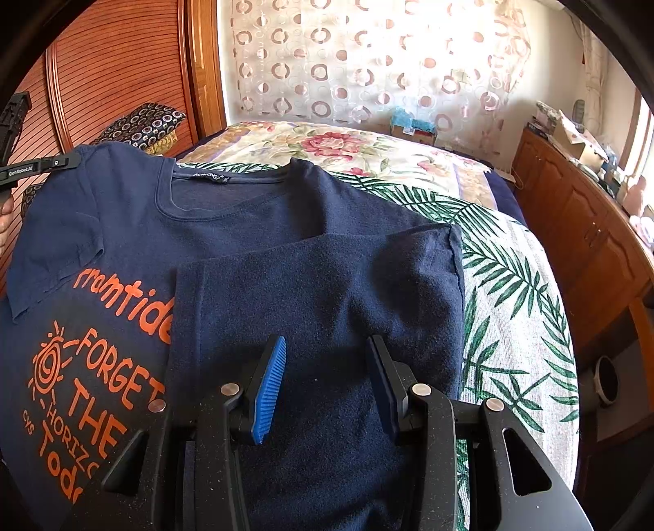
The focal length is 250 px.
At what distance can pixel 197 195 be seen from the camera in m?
0.221

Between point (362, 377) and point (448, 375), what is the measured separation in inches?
1.78

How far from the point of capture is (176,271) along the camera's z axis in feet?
0.528

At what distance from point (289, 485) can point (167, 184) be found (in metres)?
0.284

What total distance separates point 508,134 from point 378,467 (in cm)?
207.6

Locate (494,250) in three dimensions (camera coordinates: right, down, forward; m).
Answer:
(0.166, -0.028, 0.215)

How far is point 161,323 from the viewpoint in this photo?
13.5cm

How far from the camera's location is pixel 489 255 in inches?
8.27

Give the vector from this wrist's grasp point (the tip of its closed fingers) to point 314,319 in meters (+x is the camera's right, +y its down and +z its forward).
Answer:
(-0.008, -0.015, 0.010)

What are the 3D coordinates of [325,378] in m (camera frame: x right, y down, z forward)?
(-0.001, 0.049, 0.121)

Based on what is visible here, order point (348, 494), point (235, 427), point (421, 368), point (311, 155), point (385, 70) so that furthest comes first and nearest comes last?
point (385, 70), point (311, 155), point (421, 368), point (348, 494), point (235, 427)

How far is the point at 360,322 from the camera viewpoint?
0.137 metres

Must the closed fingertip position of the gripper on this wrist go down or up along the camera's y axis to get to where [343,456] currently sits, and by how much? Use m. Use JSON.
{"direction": "down", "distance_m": 0.045}

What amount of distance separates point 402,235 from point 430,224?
32mm

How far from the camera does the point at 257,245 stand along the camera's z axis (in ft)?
0.593

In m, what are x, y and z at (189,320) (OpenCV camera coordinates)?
(-0.080, 0.024, 0.132)

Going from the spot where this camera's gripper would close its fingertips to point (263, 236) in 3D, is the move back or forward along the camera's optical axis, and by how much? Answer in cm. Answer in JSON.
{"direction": "forward", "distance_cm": 5.8}

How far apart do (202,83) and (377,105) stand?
133.1 cm

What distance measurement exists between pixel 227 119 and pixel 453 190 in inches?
77.34

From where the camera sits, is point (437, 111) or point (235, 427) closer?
point (235, 427)

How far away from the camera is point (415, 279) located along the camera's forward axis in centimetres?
15.1

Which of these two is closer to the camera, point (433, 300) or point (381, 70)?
point (433, 300)

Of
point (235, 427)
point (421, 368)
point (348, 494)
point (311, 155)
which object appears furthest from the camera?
point (311, 155)

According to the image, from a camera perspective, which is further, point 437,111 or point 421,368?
point 437,111

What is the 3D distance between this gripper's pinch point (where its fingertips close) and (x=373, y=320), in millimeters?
29

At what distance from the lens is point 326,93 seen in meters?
1.476

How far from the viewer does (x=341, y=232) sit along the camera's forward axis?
0.187m
